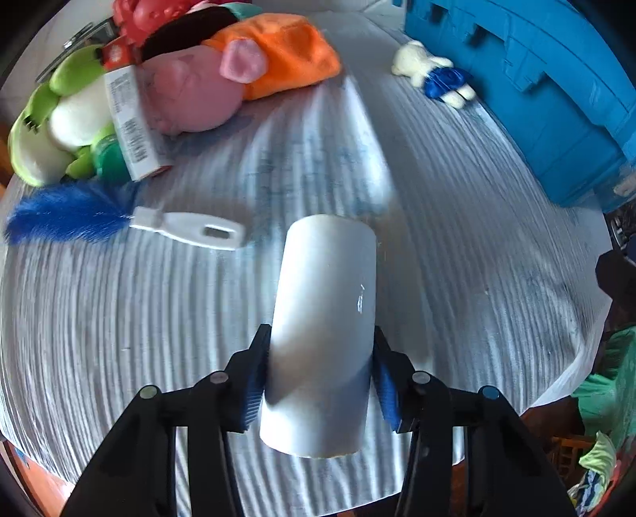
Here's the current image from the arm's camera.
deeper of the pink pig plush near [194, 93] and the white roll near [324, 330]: the pink pig plush
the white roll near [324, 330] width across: 4 centimeters
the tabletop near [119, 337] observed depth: 12 centimeters
